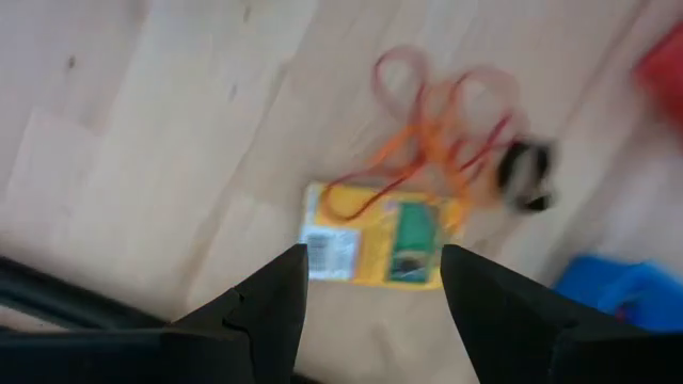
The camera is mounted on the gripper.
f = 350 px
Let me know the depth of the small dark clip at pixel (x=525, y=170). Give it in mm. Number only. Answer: 245
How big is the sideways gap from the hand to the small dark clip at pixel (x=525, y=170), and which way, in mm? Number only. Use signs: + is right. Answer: 119
